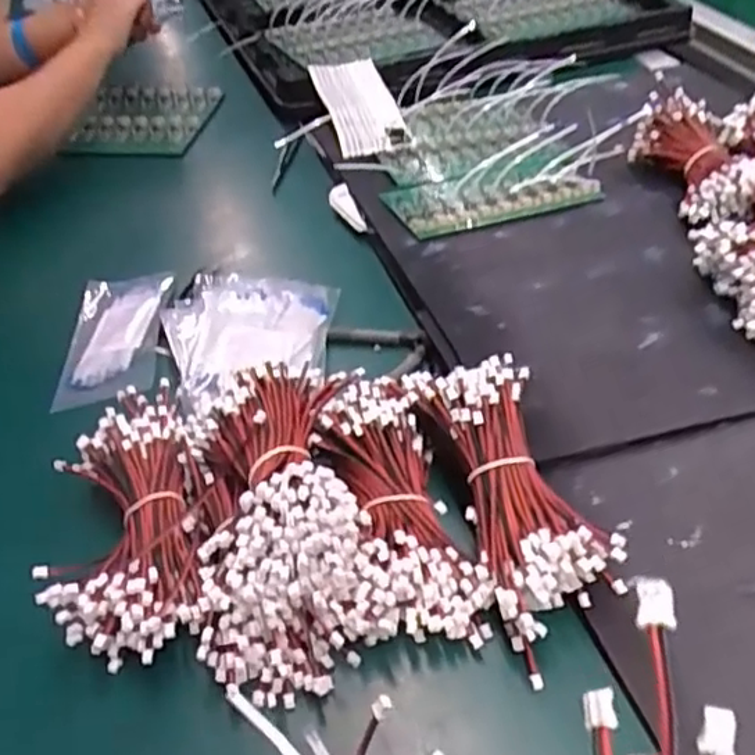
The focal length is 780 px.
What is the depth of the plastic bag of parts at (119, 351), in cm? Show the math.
Endpoints: (172, 274), (52, 413)
Real size ≈ 15.3 cm
Size in the image = √((172 − 52)² + (413 − 274)²) = 184 px
Distance from the camera = focal length × real size ÷ size in the image = 780 × 15.3 ÷ 184 = 64.9 cm
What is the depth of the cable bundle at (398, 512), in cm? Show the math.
Endpoints: (347, 385), (476, 650)
Real size ≈ 18.1 cm
Size in the image = √((476 − 347)² + (650 − 385)²) = 295 px
Distance from the camera = focal length × real size ÷ size in the image = 780 × 18.1 ÷ 295 = 47.9 cm
